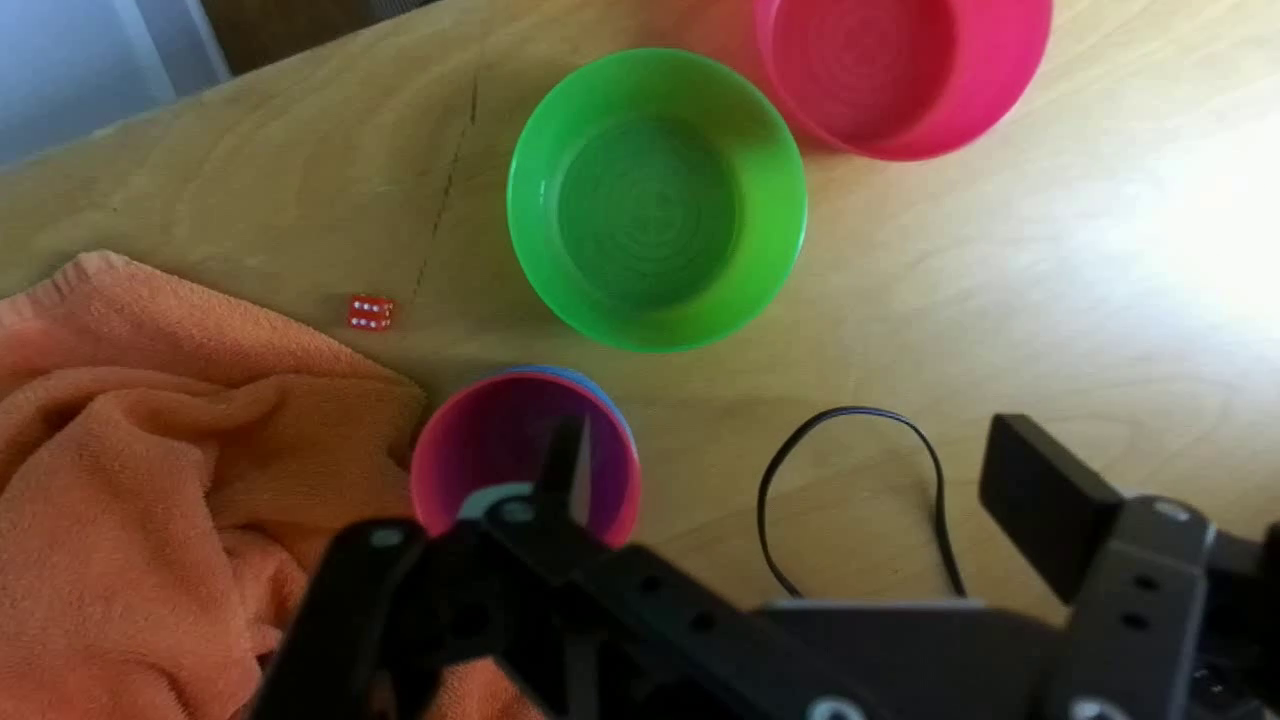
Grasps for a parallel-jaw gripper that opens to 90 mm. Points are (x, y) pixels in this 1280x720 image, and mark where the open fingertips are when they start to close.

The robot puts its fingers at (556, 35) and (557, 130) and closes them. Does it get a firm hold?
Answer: No

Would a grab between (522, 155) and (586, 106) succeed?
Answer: No

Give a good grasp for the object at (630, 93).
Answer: [[521, 104], [586, 156]]

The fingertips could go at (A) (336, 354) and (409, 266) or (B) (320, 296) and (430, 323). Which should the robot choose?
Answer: B

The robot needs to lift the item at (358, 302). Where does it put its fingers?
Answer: [[334, 301], [416, 322]]

